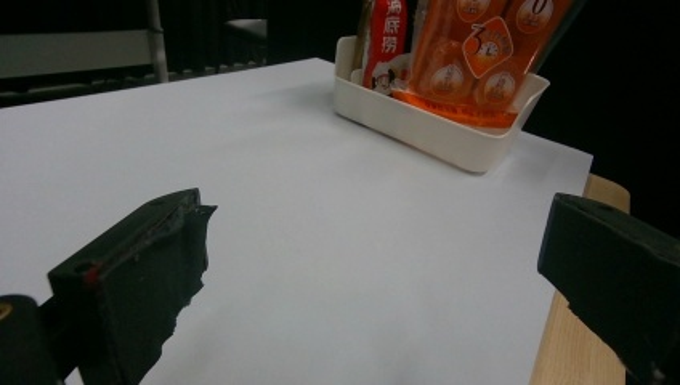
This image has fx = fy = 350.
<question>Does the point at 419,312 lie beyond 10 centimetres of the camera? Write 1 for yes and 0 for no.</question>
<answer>1</answer>
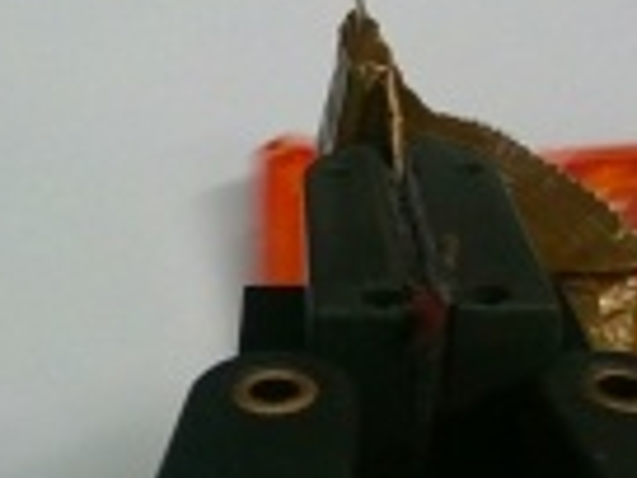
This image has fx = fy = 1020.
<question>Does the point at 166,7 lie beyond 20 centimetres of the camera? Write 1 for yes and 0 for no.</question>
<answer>1</answer>
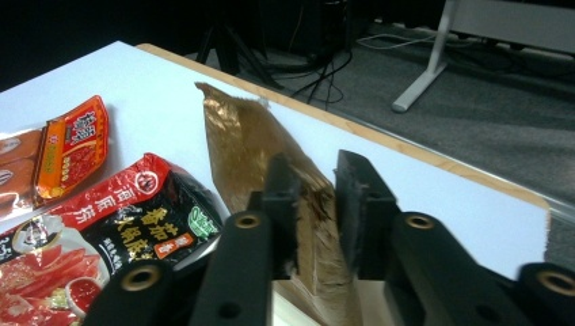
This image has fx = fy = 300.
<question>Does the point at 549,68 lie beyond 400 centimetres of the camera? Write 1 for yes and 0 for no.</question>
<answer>0</answer>
